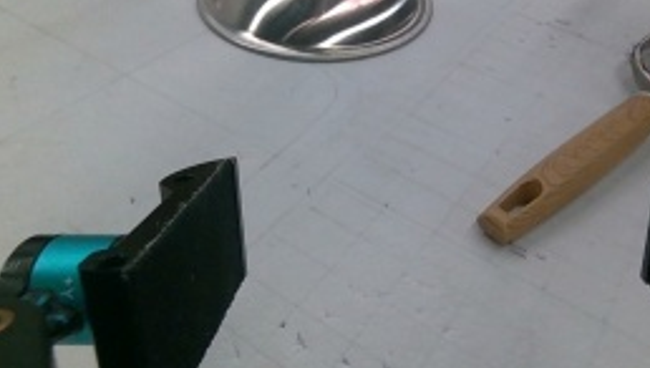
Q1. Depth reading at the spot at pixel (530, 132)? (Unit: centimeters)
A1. 26.6cm

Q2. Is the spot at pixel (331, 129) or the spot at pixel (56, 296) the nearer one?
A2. the spot at pixel (56, 296)

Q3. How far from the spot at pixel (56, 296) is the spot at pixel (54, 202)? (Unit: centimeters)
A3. 16.6cm

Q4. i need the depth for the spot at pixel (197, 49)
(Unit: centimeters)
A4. 31.3cm

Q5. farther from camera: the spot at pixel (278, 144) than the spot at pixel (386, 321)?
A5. yes

